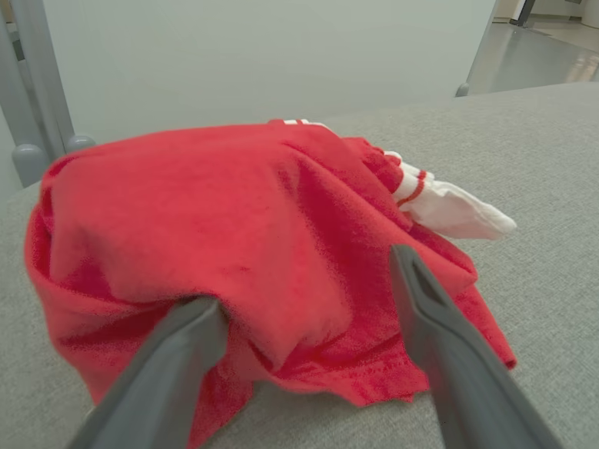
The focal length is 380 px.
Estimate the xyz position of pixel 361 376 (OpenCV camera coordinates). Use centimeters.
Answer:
(2.3, 5.8, 14.3)

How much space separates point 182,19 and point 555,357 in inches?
22.00

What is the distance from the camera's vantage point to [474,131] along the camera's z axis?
36.3cm

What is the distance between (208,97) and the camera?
60.2 cm

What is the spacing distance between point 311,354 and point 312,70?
630mm

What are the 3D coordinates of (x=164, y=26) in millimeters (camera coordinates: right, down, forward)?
(-182, -268, 506)

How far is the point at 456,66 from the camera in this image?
2.909 feet

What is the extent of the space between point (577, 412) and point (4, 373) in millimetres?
248

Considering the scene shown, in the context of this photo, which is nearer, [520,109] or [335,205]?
[335,205]

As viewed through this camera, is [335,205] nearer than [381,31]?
Yes

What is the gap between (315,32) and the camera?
2.079 feet

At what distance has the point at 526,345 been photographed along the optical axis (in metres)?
0.173

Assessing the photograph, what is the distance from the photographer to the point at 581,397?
0.155m

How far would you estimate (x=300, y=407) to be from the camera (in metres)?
0.146

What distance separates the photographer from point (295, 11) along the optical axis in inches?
23.32

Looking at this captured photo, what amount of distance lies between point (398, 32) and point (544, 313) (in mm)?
690

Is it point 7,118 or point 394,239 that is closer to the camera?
point 394,239

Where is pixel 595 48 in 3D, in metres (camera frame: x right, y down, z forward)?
(2.214, -1.315, 2.725)

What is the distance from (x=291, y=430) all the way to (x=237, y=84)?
57.2cm

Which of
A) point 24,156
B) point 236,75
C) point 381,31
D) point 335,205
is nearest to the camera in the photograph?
point 335,205

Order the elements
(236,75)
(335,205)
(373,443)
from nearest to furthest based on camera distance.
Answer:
(335,205), (373,443), (236,75)

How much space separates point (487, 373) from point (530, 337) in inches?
5.36

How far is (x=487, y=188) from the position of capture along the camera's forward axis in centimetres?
27.7
